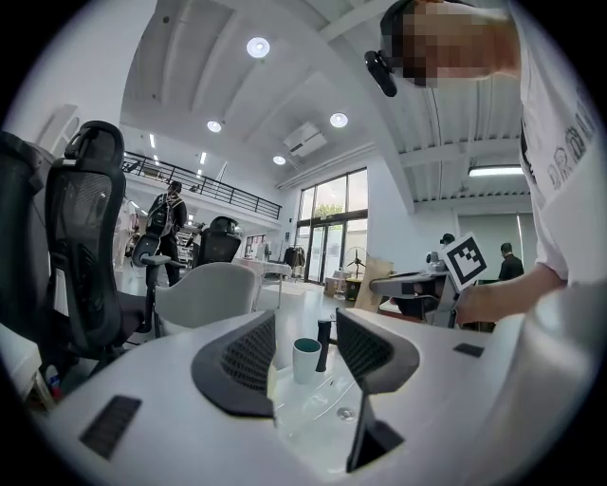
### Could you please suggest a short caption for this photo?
Gripper's view of a bright workspace

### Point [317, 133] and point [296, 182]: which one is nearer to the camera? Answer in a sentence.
Between point [317, 133] and point [296, 182], the one more in the foreground is point [317, 133].

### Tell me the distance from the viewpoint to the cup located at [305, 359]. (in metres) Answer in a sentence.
Along the camera's viewing axis, the cup located at [305, 359] is 0.31 m out.

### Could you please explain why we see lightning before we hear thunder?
Light travels much faster than sound, so the flash reaches us first.

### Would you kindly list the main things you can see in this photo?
I can see gripper jaws, a cup, office chairs, a few people, tables, ceiling lights, a railing and tall windows.

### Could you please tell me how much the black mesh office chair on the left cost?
Sorry, the photo can't show its price.

